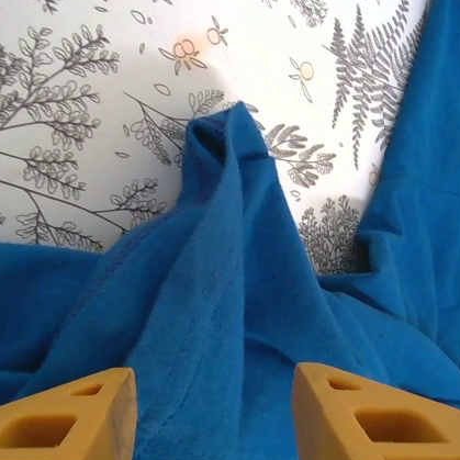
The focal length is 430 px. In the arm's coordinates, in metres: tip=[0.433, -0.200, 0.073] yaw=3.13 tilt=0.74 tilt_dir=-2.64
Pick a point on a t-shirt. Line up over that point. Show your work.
T-shirt: pixel (222, 292)
Going straight down, the gripper lands at: (182, 368)
Offset right in the picture ~ 0.012 m
Offset up in the picture ~ 0.017 m
Picture right, in the arm's axes = (cos(yaw), sin(yaw)) = (cos(3.13), sin(3.13)) = (-1.000, 0.012)
Picture up, in the arm's axes = (-sin(yaw), cos(yaw)) = (-0.012, -1.000)
Move = offset right * picture right + offset up * picture up = 0.012 * (-1.000, 0.012) + 0.017 * (-0.012, -1.000) = (-0.012, -0.017) m
Goal = tip + move = (0.433, -0.200) + (-0.012, -0.017) = (0.421, -0.217) m
Distance to move = sqrt((-0.012)**2 + (-0.017)**2) = 0.021 m
Already lined up (within 0.02 m)? 0.021 >= 0.02, so no
